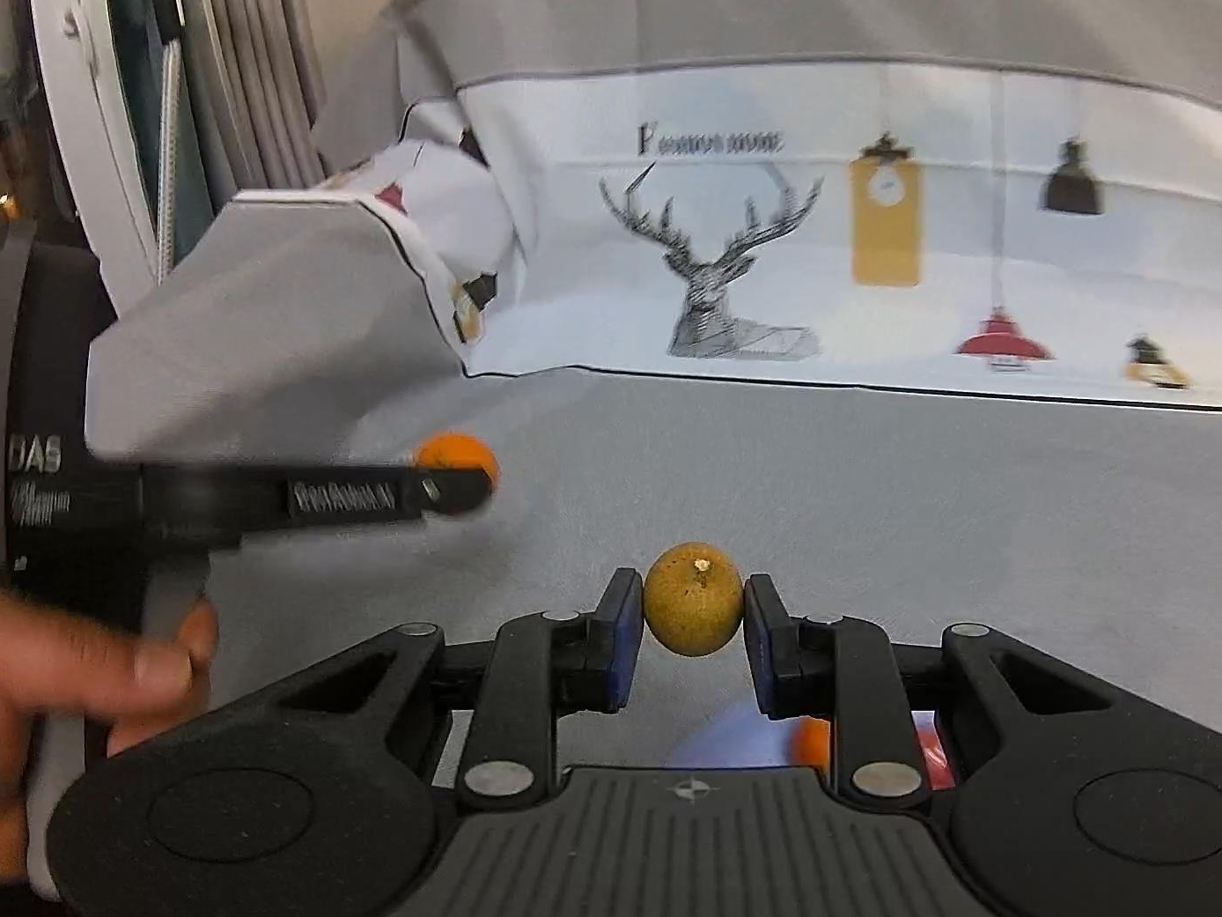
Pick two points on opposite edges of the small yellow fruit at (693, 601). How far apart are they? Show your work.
Physical size ≈ 2.3 cm
Endpoints: (693, 543), (693, 656)
Size in pixels = 656 - 543 = 113 px
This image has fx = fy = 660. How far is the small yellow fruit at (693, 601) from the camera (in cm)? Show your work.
Distance from the camera = focal length × physical size / size in pixels = 660 × 2.3 / 113 = 13.4 cm
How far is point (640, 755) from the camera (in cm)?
27.3
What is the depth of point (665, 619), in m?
0.127
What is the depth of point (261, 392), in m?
0.338
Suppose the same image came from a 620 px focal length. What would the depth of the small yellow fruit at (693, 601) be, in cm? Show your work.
Distance from the camera = focal length × physical size / size in pixels = 620 × 2.3 / 113 = 12.6 cm
